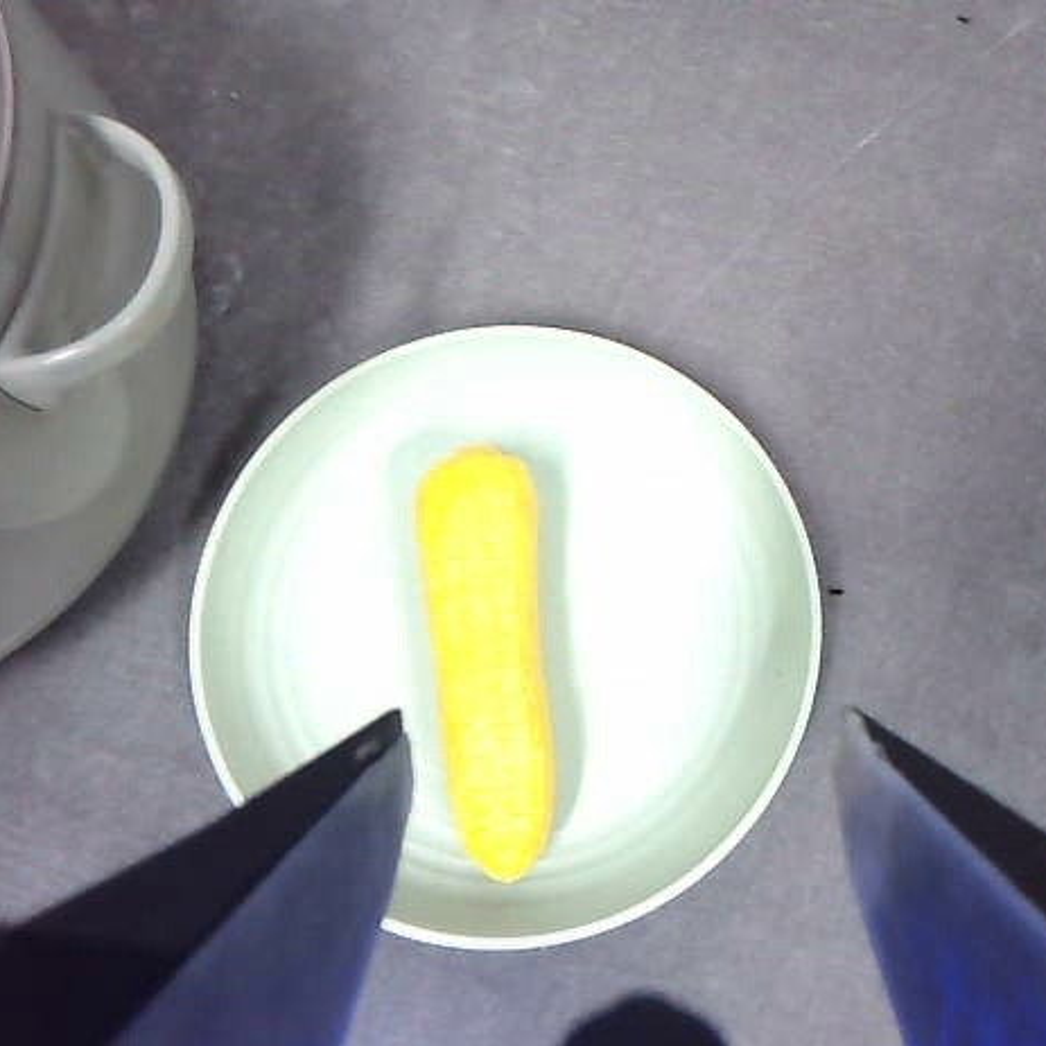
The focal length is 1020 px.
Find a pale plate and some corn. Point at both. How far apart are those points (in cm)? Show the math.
Pale plate: at (678, 574), depth ≈ 35.5 cm
Corn: at (477, 498), depth ≈ 32.3 cm
Gap in the image plane ≈ 7.0 cm
Depth gap = 35.5 - 32.3 = 3.2 cm
Distance = √(gap in the image plane² + depth gap²) = √(7.0² + 3.2²) = 7.7 cm
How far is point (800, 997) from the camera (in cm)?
33.1
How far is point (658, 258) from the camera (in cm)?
39.2
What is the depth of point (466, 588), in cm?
31.8
